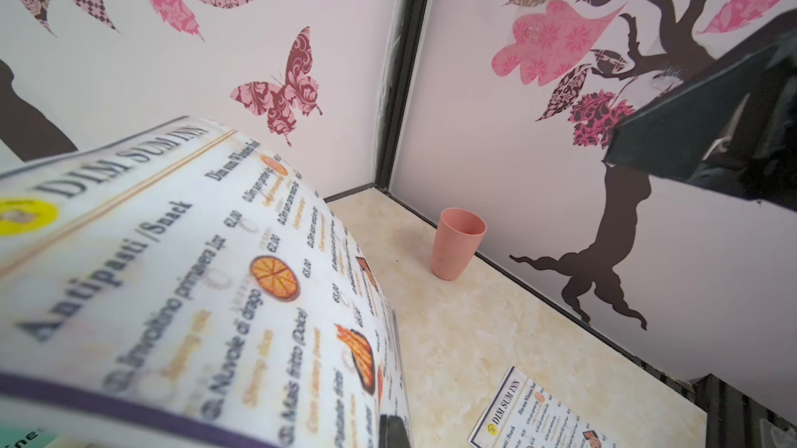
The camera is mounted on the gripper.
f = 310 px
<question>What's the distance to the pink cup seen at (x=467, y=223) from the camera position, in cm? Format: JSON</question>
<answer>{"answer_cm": 54.7}</answer>
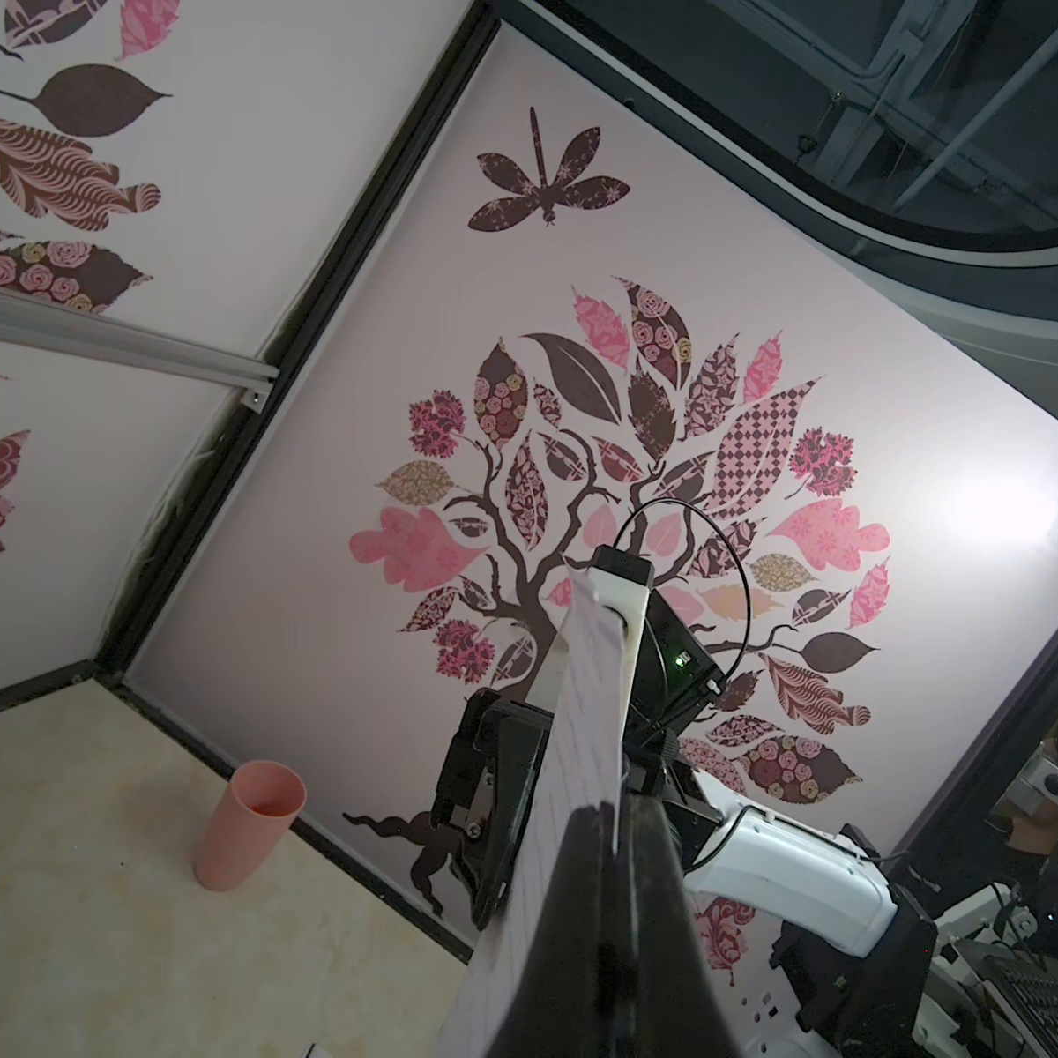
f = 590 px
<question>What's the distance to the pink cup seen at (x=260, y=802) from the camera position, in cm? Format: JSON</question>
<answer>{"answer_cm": 66.0}</answer>
